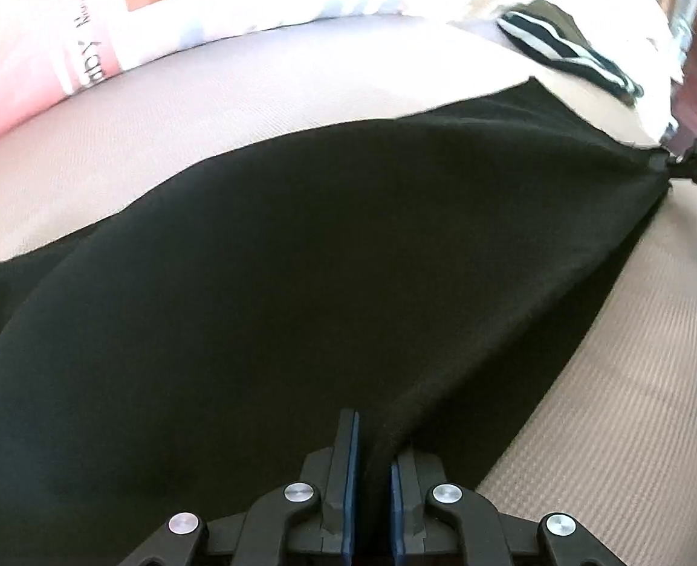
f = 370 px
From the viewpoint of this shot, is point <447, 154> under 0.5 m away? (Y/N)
Y.
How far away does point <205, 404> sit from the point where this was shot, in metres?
0.117 m.
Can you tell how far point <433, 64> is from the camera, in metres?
Its depth is about 0.370 m.
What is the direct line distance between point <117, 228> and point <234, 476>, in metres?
Straight line: 0.132 m.
